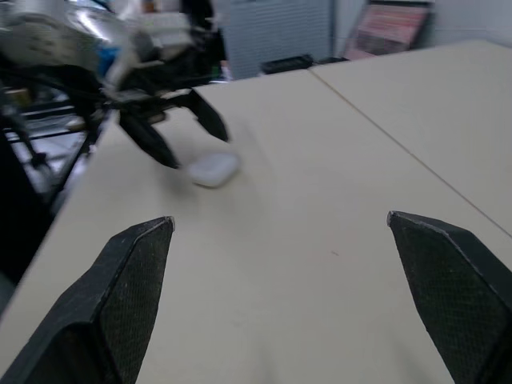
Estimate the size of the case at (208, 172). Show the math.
True size ≈ 6.1 cm
Edges: (192, 182), (236, 156)
Size in the image = √((236 - 192)² + (182 - 156)²) = 51 px
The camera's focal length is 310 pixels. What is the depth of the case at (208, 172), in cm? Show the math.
Distance from the camera = focal length · true size / size in the image = 310 · 6.1 / 51 = 37.1 cm
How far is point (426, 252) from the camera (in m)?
0.081
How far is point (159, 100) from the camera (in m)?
0.333
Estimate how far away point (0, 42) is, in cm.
30.2
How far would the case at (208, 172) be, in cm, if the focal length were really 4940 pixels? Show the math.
Distance from the camera = focal length · true size / size in the image = 4940 · 6.1 / 51 = 590.9 cm
